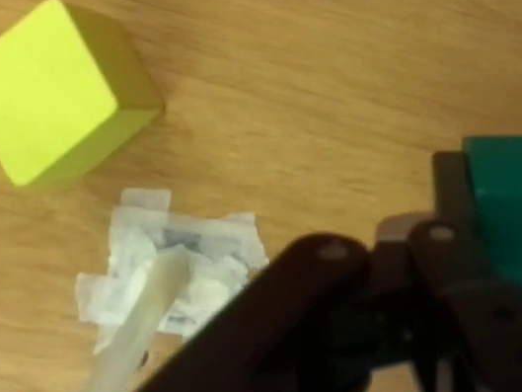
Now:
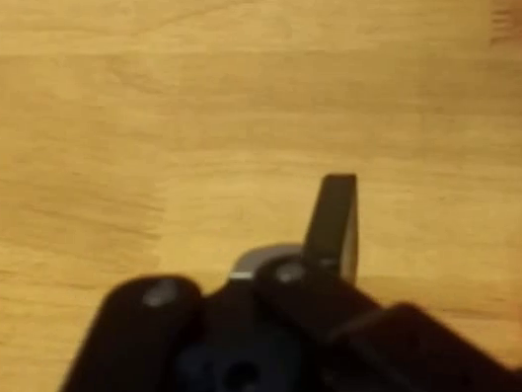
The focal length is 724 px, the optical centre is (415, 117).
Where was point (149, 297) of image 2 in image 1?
on the gripper
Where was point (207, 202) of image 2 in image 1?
out of view
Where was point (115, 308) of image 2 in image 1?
on the gripper
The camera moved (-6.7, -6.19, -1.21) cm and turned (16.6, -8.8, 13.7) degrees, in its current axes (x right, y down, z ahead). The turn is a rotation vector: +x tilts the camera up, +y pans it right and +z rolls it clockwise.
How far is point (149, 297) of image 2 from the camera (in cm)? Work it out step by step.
In image 1: it moves with the camera, so can't triangulate
Estimated depth: about 10.5 cm
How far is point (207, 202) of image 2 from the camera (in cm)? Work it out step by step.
In image 1: out of view, so can't triangulate
Estimated depth: about 24.2 cm
